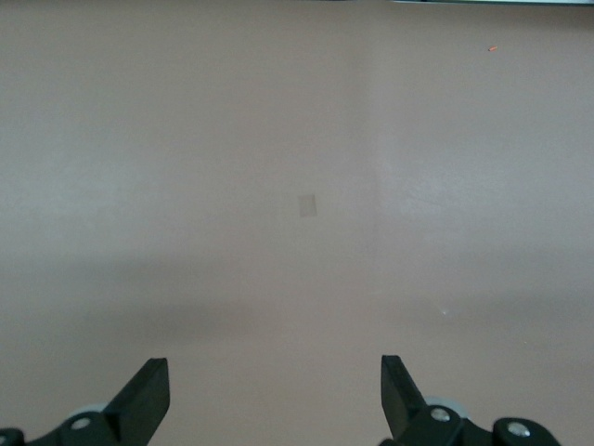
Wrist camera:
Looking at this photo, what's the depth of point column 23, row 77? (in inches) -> Looks like 18.5 in.
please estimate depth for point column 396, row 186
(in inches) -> Roughly 19.4 in.
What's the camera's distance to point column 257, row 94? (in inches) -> Looks like 19.0 in.
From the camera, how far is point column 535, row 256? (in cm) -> It's 50.5 cm away.
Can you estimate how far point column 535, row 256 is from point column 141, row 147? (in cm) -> They're about 56.5 cm apart.
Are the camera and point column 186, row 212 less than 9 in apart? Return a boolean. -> False
